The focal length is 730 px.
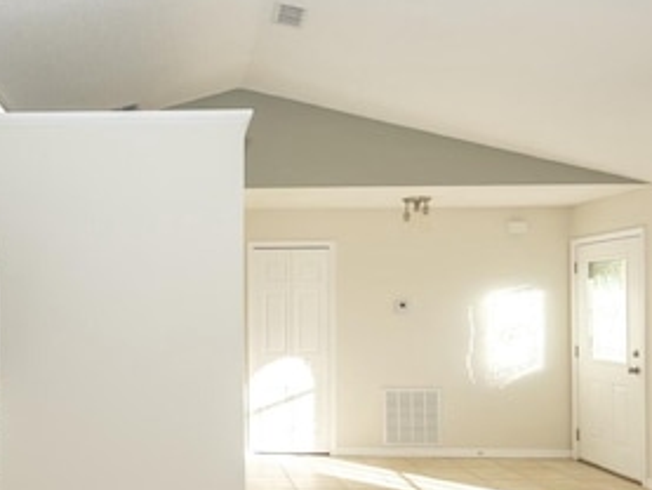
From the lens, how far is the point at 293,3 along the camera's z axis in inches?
177

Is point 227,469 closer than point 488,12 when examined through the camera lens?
Yes

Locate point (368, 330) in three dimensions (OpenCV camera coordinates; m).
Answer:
(0.38, 0.87, 7.48)

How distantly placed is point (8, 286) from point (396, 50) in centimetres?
289

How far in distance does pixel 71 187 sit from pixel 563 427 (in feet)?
19.5

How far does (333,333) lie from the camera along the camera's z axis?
7.41 m

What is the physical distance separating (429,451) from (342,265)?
2022 millimetres

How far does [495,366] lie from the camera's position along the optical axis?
7.61 metres

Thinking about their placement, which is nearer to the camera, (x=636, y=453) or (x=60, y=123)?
(x=60, y=123)

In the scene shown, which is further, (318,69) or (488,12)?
(318,69)

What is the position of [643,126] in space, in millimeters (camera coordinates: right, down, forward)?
(1922, -707, 5336)

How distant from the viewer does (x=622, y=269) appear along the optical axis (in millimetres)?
7032

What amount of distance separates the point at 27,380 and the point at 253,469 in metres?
3.72

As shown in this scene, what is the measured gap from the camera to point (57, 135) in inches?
128

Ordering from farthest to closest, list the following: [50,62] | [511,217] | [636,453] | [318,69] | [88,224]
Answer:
[511,217], [636,453], [318,69], [50,62], [88,224]

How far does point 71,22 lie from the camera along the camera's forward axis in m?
3.76

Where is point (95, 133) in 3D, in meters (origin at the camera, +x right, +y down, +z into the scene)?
(-1.05, -0.51, 3.28)

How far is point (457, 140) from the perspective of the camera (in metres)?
6.56

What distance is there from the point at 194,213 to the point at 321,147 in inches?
125

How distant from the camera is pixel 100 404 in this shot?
3153mm

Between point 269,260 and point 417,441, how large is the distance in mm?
2312

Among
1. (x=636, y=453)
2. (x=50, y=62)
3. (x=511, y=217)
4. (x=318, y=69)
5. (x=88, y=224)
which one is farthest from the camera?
(x=511, y=217)

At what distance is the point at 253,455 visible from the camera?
7.05 m
